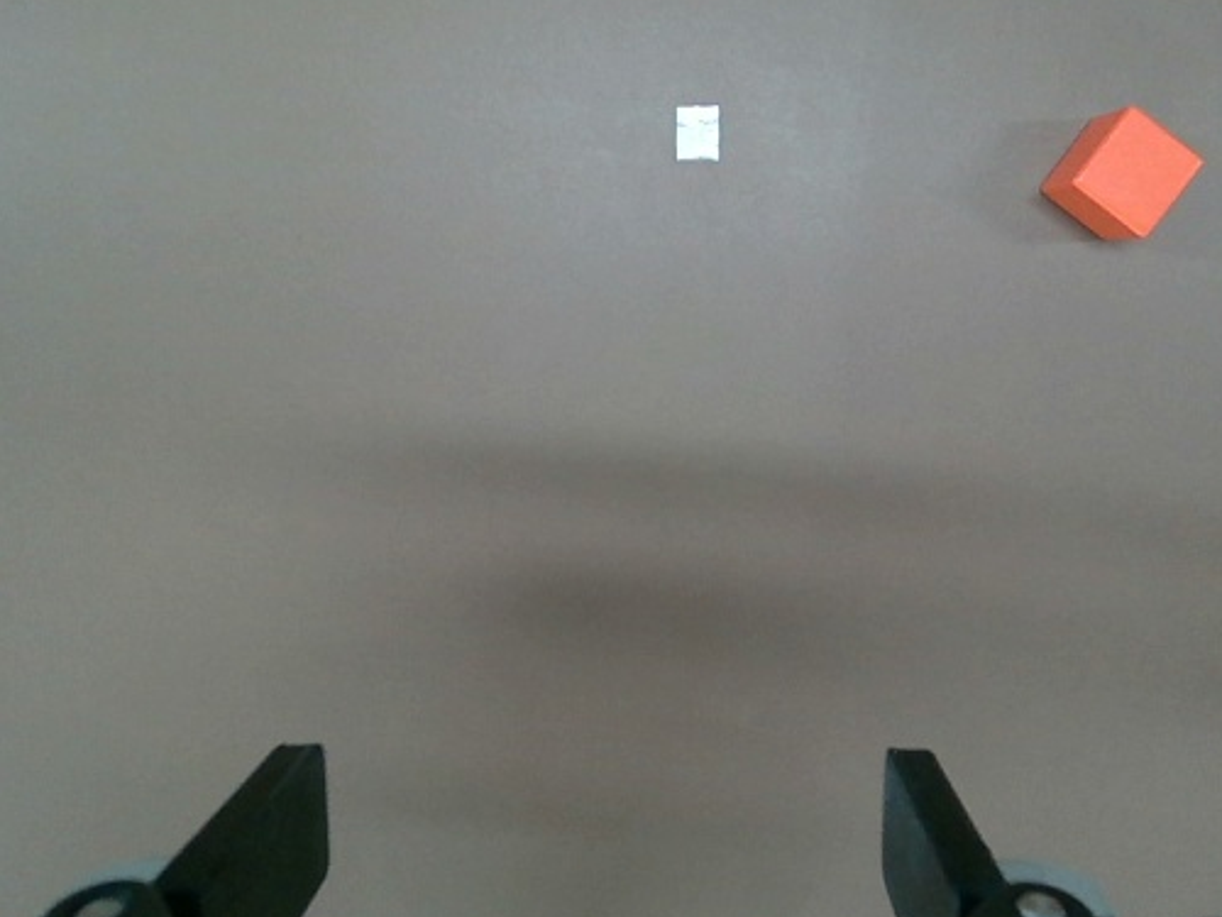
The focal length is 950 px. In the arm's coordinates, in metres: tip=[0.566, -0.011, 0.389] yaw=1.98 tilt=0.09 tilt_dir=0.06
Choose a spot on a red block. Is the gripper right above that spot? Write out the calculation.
Red block: pixel (1125, 169)
Spot straight below the gripper: (671, 400)
Offset right in the image ≈ 0.238 m
Offset up in the image ≈ 0.125 m
Image right, in the arm's axes = (cos(yaw), sin(yaw)) = (cos(1.98), sin(1.98)) = (-0.398, 0.917)
Image up, in the arm's axes = (-sin(yaw), cos(yaw)) = (-0.917, -0.398)
Move = offset right * image right + offset up * image up = 0.238 * (-0.398, 0.917) + 0.125 * (-0.917, -0.398) = (-0.209, 0.168) m
Goal = tip + move = (0.566, -0.011) + (-0.209, 0.168) = (0.357, 0.157) m
Distance to move = sqrt((-0.209)^2 + 0.168^2) = 0.268 m
Lined up (within 0.02 m)? 0.268 >= 0.02, so no
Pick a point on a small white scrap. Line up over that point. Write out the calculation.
Small white scrap: pixel (695, 121)
Spot straight below the gripper: (671, 400)
Offset right in the image ≈ 0.016 m
Offset up in the image ≈ 0.159 m
Image right, in the arm's axes = (cos(yaw), sin(yaw)) = (cos(1.98), sin(1.98)) = (-0.398, 0.917)
Image up, in the arm's axes = (-sin(yaw), cos(yaw)) = (-0.917, -0.398)
Move = offset right * image right + offset up * image up = 0.016 * (-0.398, 0.917) + 0.159 * (-0.917, -0.398) = (-0.152, -0.049) m
Goal = tip + move = (0.566, -0.011) + (-0.152, -0.049) = (0.414, -0.060) m
Distance to move = sqrt((-0.152)^2 + (-0.049)^2) = 0.160 m
Lined up before moving (within 0.02 m)? 0.160 >= 0.02, so no
